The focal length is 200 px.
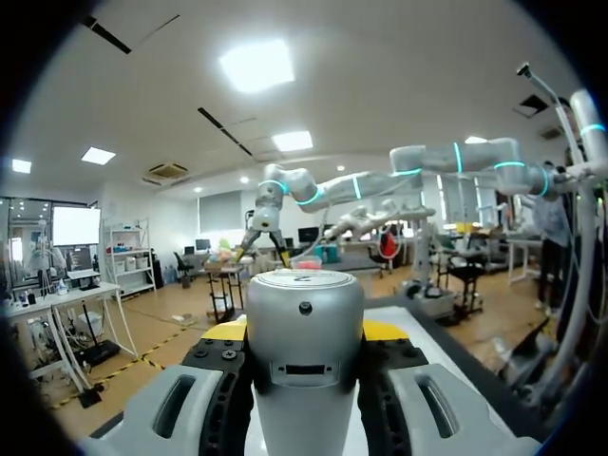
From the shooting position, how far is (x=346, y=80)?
1680 mm

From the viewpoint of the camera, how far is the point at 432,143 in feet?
10.452

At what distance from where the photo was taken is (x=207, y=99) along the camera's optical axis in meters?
1.654

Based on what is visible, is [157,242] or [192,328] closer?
[192,328]

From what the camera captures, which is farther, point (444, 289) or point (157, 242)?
point (157, 242)

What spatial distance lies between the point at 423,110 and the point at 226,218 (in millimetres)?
4950

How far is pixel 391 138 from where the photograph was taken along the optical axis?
10.237ft

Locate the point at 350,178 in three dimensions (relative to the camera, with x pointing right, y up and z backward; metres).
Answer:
(0.146, 0.201, -0.684)

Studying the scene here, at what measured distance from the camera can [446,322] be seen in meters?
1.640

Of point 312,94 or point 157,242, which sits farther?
point 157,242

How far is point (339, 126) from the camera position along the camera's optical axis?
9.121ft

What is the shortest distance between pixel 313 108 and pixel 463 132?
278.7 centimetres

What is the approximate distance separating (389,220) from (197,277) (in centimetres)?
501.3

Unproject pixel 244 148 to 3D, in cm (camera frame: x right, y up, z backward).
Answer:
(-112.9, 151.7, -318.9)

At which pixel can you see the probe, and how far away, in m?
(304,313), 0.069 m

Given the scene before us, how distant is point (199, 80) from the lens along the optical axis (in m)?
1.305

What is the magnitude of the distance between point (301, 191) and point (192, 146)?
296.8 cm

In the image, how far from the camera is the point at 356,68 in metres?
1.481
